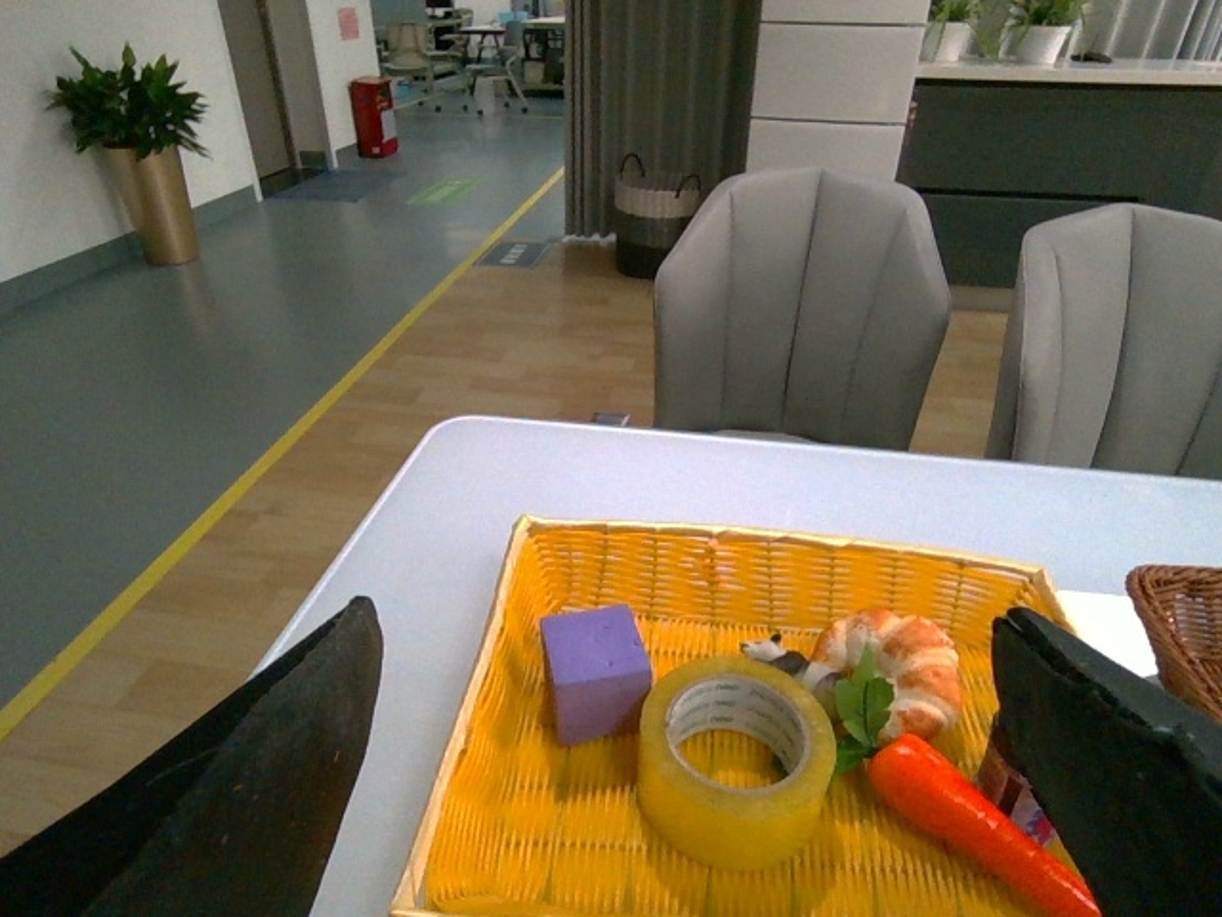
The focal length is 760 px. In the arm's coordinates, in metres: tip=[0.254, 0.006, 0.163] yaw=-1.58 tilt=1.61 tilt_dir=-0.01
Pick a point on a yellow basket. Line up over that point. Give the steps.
Yellow basket: pixel (531, 830)
Going straight down, the gripper lands: below the picture
Error right in the picture ≈ -0.044 m
Error up in the picture ≈ 0.203 m
Picture right, in the arm's axes = (cos(yaw), sin(yaw)) = (cos(-1.58), sin(-1.58)) = (-0.009, -1.000)
Picture up, in the arm's axes = (-sin(yaw), cos(yaw)) = (1.000, -0.009)
Move = error right × picture right + error up × picture up = -0.044 × (-0.009, -1.000) + 0.203 × (1.000, -0.009) = (0.203, 0.042) m
New position = tip + move = (0.254, 0.006) + (0.203, 0.042) = (0.457, 0.048) m
Length of the move = √(0.203² + 0.042²) = 0.207 m
Already lined up (within 0.02 m)? 0.207 ≥ 0.02, so no
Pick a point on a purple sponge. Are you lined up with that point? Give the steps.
Purple sponge: pixel (600, 669)
Going straight down, the gripper lands: below the picture
Error right in the picture ≈ -0.007 m
Error up in the picture ≈ 0.258 m
Picture right, in the arm's axes = (cos(yaw), sin(yaw)) = (cos(-1.58), sin(-1.58)) = (-0.009, -1.000)
Picture up, in the arm's axes = (-sin(yaw), cos(yaw)) = (1.000, -0.009)
Move = error right × picture right + error up × picture up = -0.007 × (-0.009, -1.000) + 0.258 × (1.000, -0.009) = (0.258, 0.005) m
New position = tip + move = (0.254, 0.006) + (0.258, 0.005) = (0.512, 0.011) m
Length of the move = √(0.258² + 0.005²) = 0.258 m
Lined up (within 0.02 m)? 0.258 ≥ 0.02, so no
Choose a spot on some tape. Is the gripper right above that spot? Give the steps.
Tape: pixel (728, 826)
Going straight down, the gripper lands: below the picture
Error right in the picture ≈ 0.059 m
Error up in the picture ≈ 0.178 m
Picture right, in the arm's axes = (cos(yaw), sin(yaw)) = (cos(-1.58), sin(-1.58)) = (-0.009, -1.000)
Picture up, in the arm's axes = (-sin(yaw), cos(yaw)) = (1.000, -0.009)
Move = error right × picture right + error up × picture up = 0.059 × (-0.009, -1.000) + 0.178 × (1.000, -0.009) = (0.177, -0.061) m
New position = tip + move = (0.254, 0.006) + (0.177, -0.061) = (0.431, -0.055) m
Length of the move = √(0.177² + (-0.061)²) = 0.187 m
Lined up (within 0.02 m)? 0.187 ≥ 0.02, so no
